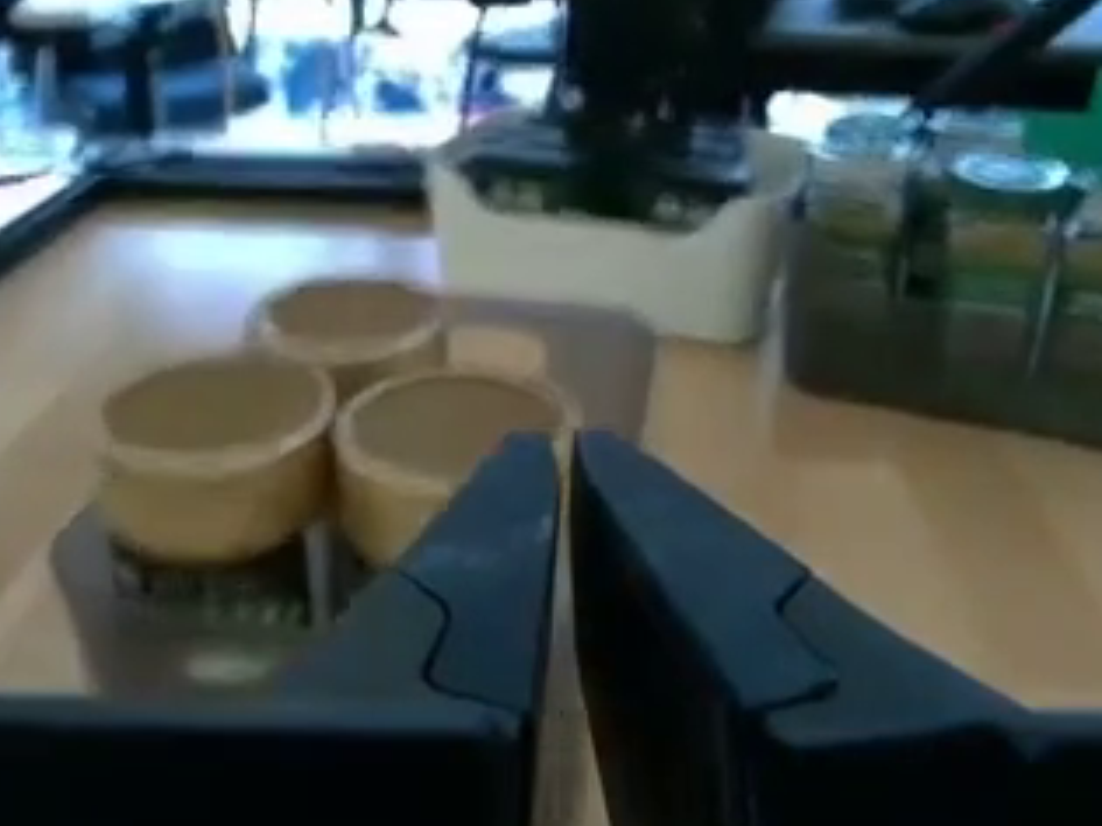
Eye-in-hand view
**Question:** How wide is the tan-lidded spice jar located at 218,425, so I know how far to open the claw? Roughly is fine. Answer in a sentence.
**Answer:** The real-world width of the tan-lidded spice jar located at 218,425 is close to 2 in.

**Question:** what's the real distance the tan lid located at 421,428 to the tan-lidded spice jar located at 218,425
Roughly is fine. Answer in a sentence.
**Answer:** The distance from the tan lid located at 421,428 to the tan-lidded spice jar located at 218,425 is 2 in.

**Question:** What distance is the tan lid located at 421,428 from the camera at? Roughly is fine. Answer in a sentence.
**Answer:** The distance between the camera and the tan lid located at 421,428 comes out to 11 in.

